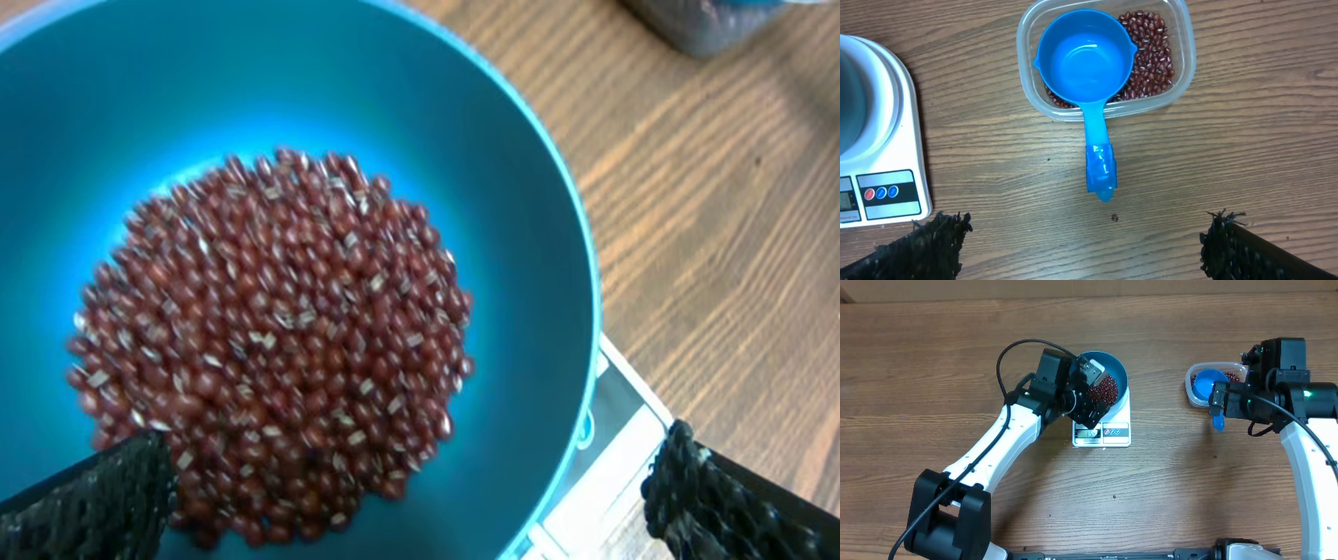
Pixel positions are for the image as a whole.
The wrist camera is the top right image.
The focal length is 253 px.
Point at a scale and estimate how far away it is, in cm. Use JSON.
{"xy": [887, 110], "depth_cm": 27.1}
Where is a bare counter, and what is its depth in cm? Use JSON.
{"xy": [1245, 156], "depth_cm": 29.4}
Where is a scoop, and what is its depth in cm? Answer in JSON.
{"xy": [1085, 65], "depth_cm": 26.8}
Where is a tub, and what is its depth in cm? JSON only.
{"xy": [1182, 47], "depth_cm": 23.3}
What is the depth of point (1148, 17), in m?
0.256
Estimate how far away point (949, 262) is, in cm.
8.7
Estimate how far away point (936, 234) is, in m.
0.079
